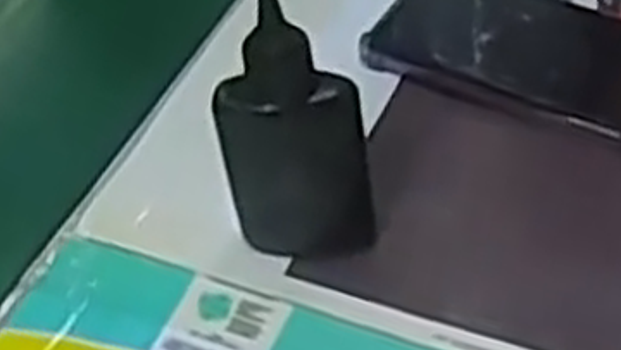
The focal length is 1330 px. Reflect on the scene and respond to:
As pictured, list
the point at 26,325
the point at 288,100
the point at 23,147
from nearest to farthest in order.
1. the point at 288,100
2. the point at 26,325
3. the point at 23,147

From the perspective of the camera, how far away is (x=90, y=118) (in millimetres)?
1182

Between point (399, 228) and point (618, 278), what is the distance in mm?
95

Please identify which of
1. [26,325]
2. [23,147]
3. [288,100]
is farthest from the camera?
[23,147]

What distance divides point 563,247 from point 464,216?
0.05m

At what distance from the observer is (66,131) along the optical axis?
1.19m

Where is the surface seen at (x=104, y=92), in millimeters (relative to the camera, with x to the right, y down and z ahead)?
(-178, -72, 1158)

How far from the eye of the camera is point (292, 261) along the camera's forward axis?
55.9 centimetres

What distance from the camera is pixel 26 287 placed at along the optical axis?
0.56 meters

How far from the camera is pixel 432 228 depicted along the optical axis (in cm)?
56.5

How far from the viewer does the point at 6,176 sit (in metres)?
1.22

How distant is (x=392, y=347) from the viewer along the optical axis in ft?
1.73

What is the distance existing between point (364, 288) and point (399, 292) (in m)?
0.01

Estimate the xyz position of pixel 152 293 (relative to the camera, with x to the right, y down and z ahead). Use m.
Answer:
(-0.065, 0.049, 0.554)

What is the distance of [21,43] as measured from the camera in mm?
1125

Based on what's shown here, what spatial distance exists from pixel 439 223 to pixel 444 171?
2.92 inches

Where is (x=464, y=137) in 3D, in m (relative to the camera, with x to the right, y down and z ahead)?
(0.073, -0.018, 0.623)

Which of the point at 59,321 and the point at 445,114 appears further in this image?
the point at 445,114

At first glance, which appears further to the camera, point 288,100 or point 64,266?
point 64,266

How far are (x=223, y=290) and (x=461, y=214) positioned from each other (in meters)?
0.11

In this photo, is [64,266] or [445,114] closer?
[64,266]

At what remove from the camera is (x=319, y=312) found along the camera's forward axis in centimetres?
54.3

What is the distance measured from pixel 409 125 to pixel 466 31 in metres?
0.14
